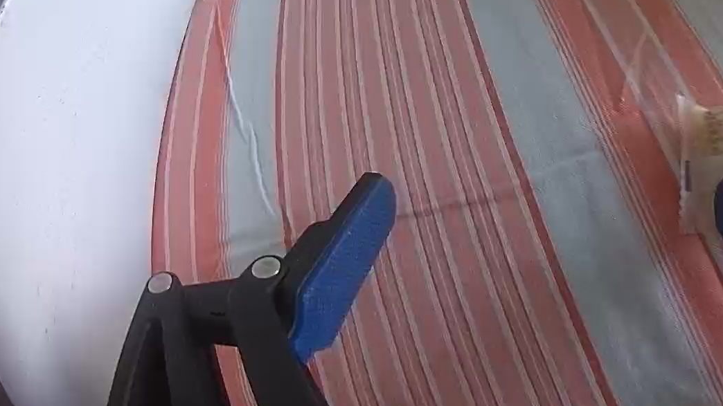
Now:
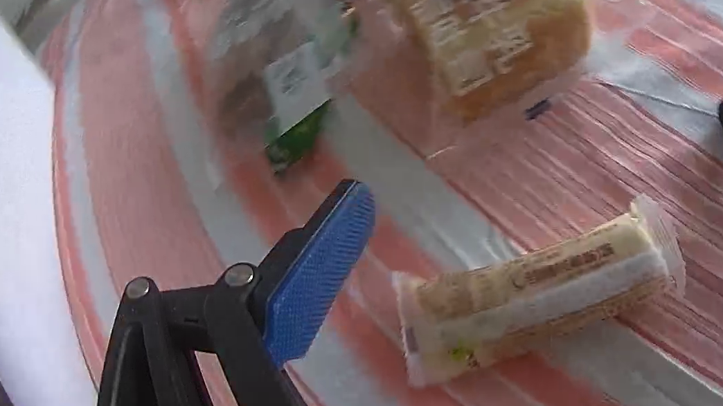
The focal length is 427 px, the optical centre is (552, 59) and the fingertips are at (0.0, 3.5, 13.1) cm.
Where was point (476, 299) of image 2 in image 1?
out of view
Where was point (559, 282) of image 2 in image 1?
out of view
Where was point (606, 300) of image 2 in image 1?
out of view
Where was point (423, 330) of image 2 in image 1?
[701, 166]
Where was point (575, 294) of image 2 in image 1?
out of view
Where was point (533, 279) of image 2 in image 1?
out of view
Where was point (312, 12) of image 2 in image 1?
out of view
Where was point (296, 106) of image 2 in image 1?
out of view
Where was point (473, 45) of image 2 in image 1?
out of view
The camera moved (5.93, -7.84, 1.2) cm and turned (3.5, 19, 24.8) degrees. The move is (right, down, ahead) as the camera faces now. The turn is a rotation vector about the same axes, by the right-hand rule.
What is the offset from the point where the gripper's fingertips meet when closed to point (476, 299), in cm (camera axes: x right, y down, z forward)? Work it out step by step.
Same point in image 1: out of view, so can't triangulate
Estimated depth ≈ 12.8 cm
Right of the camera ≈ -2.6 cm
Down from the camera ≈ 8.2 cm
From the fingertips = (right, down, depth) - fingertips = (-2.6, 8.2, 12.8) - (0.0, 3.5, 13.1) = (-2.6, 4.7, -0.3) cm
Between the fingers? no
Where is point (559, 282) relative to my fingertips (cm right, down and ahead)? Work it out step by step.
Same point in image 1: out of view, so can't triangulate
Estimated depth ≈ 13.0 cm
Right of the camera ≈ 0.3 cm
Down from the camera ≈ 7.5 cm
From the fingertips = (right, down, depth) - fingertips = (0.3, 7.5, 13.0) - (0.0, 3.5, 13.1) = (0.3, 4.0, -0.1) cm
Between the fingers? no
